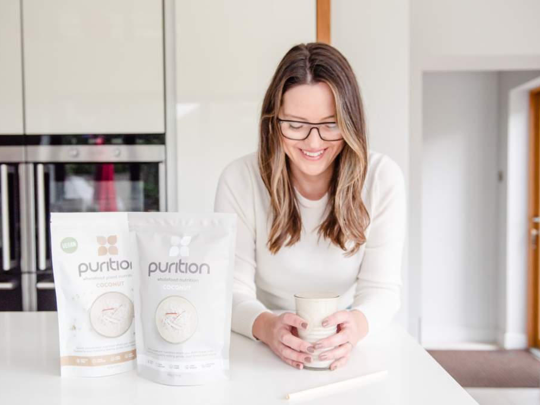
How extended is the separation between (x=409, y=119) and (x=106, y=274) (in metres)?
2.01

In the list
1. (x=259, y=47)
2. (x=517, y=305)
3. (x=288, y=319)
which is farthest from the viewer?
(x=517, y=305)

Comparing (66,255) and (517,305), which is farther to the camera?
(517,305)

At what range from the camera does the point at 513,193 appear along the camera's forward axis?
3.39 meters

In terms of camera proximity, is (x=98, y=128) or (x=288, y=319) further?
(x=98, y=128)

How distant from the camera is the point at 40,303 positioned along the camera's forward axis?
1884mm

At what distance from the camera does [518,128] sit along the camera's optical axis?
3364 millimetres

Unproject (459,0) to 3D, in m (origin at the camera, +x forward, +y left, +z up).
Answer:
(2.35, -1.02, 1.09)

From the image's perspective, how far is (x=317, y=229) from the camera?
3.50ft

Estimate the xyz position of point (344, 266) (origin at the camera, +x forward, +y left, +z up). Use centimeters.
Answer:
(104, -18, -15)

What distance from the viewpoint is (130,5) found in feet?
6.13

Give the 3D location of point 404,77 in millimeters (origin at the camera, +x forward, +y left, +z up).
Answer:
(1948, -602, 559)

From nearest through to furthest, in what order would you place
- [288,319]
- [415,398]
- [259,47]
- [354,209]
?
[415,398]
[288,319]
[354,209]
[259,47]

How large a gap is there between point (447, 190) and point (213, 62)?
8.27 feet

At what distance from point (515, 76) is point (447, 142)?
0.67m

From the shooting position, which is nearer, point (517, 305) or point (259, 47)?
point (259, 47)

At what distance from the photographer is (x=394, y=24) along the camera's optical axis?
193 cm

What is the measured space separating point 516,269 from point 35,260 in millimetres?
3345

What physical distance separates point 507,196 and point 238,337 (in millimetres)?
3211

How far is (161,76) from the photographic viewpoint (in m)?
1.88

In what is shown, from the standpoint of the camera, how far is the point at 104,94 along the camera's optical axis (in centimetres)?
188

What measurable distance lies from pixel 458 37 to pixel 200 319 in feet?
7.63

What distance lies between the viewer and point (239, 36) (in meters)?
1.83
